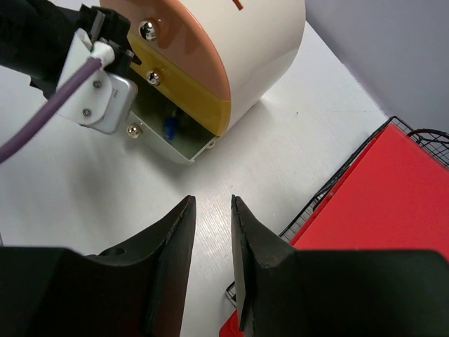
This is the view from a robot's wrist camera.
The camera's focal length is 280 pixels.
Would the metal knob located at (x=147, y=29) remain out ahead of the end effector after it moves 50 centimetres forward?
no
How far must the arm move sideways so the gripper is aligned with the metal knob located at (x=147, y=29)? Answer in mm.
About 78 millimetres left, I think.
